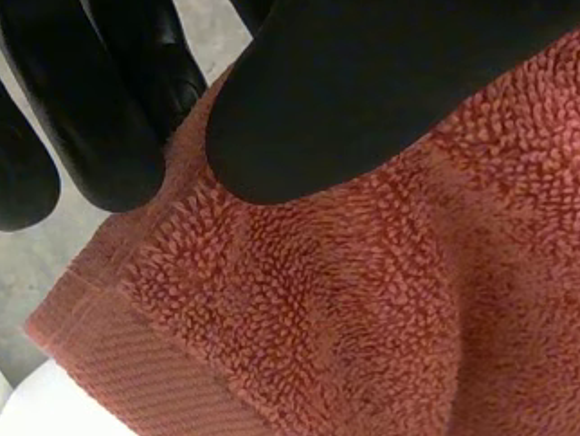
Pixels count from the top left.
Q: Checking: how far is the surface at <179, 9> from my camera right now?
A. 61 centimetres
B. 41 centimetres
C. 28 centimetres
D. 19 centimetres
A: A.
Q: depth from camera for the surface at <236, 20>
A. 62 centimetres
B. 11 centimetres
C. 19 centimetres
D. 34 centimetres
A: A.
Q: Estimate how far from the lens the surface at <87, 420> is.
A. 47 centimetres
B. 25 centimetres
C. 7 centimetres
D. 13 centimetres
A: A.
